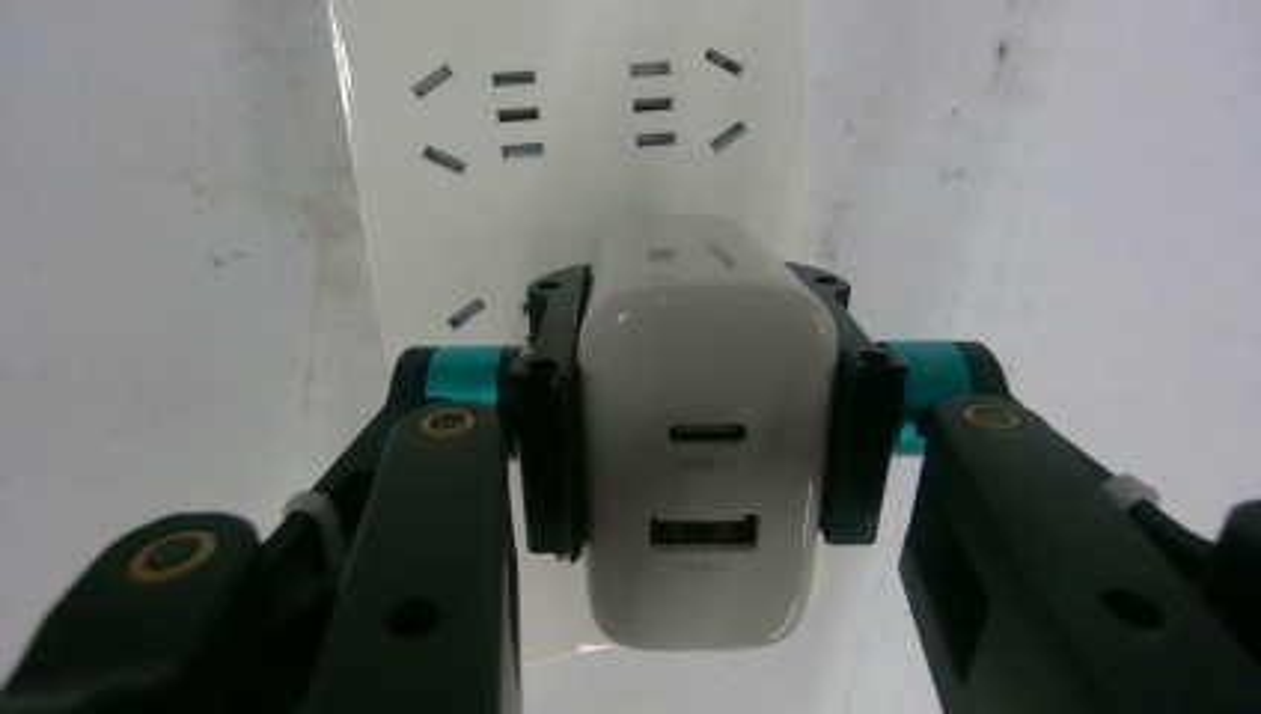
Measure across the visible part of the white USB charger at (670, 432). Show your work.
True span ≈ 3.0 cm
Edge pixels: (587, 432), (825, 432)
Span in pixels = 825 - 587 = 238 px
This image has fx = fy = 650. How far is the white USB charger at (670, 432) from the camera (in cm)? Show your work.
Depth = focal length · true span / span in pixels = 650 · 3.0 / 238 = 8.2 cm
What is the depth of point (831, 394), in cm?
8.0
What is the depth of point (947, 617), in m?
0.070
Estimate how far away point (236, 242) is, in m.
0.141
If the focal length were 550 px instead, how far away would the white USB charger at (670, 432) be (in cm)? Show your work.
Depth = focal length · true span / span in pixels = 550 · 3.0 / 238 = 6.9 cm
